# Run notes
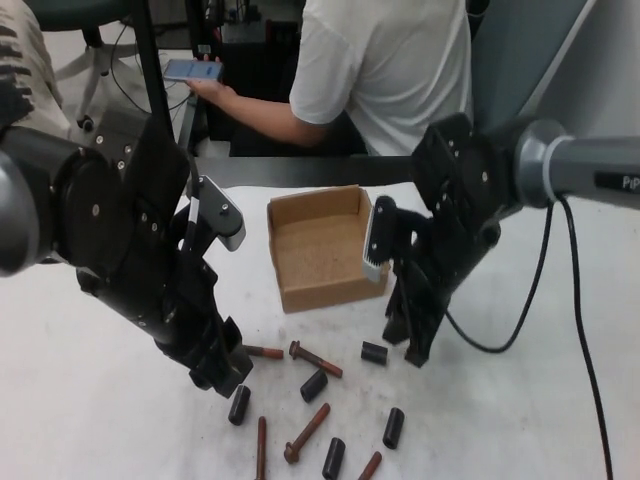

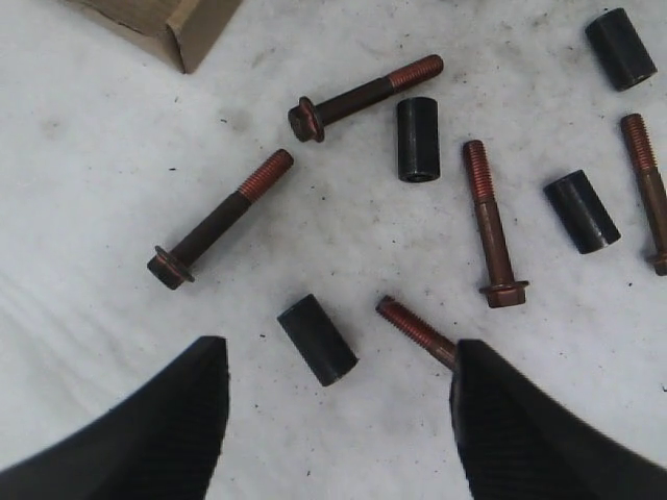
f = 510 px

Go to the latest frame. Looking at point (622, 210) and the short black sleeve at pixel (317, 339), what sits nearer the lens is the short black sleeve at pixel (317, 339).
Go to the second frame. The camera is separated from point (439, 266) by 224 mm.
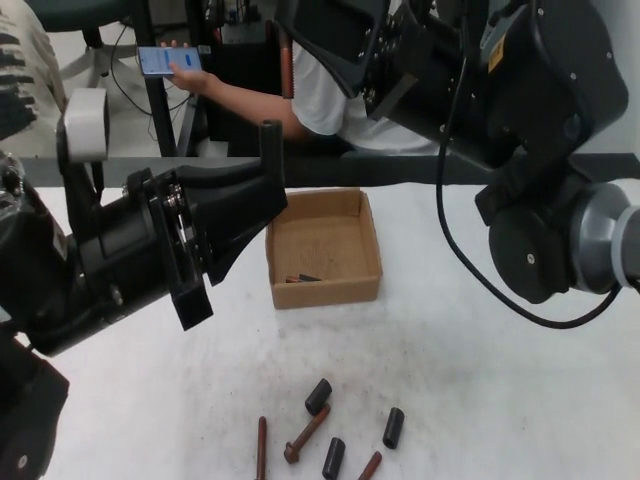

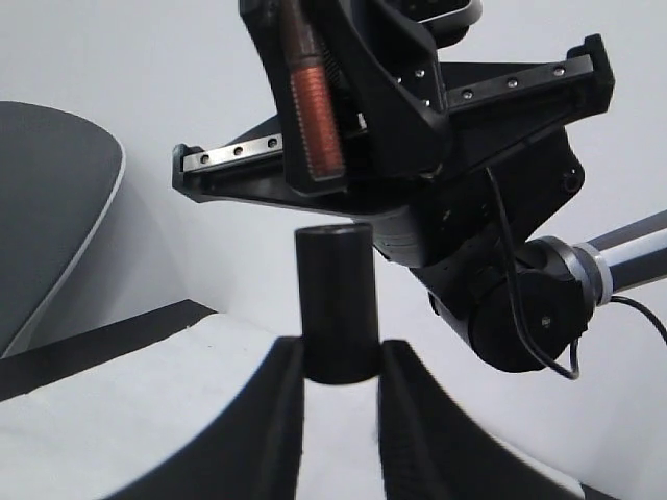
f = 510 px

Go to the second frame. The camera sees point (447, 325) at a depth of 220 mm.
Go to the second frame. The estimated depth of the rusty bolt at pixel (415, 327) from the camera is 211 mm.
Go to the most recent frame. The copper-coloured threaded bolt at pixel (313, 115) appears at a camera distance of 139 mm.
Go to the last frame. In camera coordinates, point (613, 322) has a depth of 627 mm.
